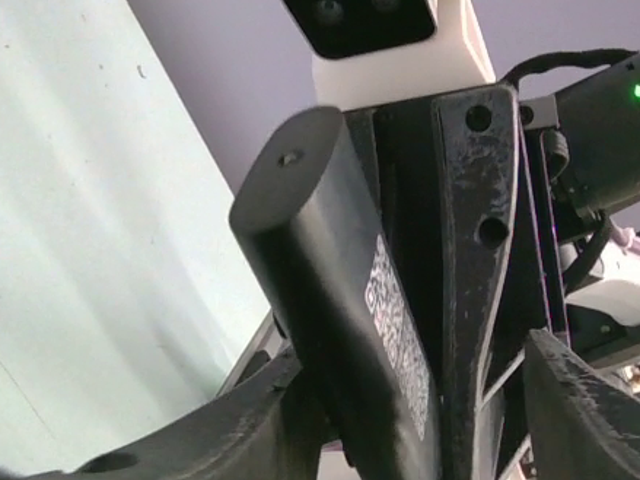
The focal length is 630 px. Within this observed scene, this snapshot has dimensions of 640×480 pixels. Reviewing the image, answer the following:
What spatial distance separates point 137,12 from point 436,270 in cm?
77.3

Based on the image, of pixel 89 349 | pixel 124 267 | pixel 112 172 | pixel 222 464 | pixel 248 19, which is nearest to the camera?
pixel 222 464

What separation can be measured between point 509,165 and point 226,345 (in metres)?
0.571

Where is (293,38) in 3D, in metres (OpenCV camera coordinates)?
(-0.029, -0.253, 0.816)

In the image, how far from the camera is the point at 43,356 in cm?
48.6

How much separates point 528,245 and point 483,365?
4.9cm

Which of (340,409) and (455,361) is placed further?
(455,361)

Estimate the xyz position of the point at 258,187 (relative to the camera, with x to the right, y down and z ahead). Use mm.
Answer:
(-9, -8, 103)

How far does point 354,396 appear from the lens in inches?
4.37

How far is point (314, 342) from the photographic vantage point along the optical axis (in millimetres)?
106

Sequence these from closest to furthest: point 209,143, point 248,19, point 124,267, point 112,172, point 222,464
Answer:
point 222,464 < point 124,267 < point 112,172 < point 248,19 < point 209,143

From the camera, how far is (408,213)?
0.187 meters

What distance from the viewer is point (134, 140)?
0.695 m

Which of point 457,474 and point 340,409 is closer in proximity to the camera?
point 340,409

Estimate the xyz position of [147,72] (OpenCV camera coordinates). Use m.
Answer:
(-0.192, -0.192, 0.772)

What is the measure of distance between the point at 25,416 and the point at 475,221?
0.392m

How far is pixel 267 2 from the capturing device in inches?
31.79

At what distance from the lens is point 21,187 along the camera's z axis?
1.743 ft

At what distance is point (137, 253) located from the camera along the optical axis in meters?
0.627

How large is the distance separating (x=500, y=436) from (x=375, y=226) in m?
0.091

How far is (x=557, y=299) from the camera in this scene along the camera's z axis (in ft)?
0.650

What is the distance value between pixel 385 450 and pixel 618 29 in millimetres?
763

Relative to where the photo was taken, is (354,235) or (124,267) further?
(124,267)
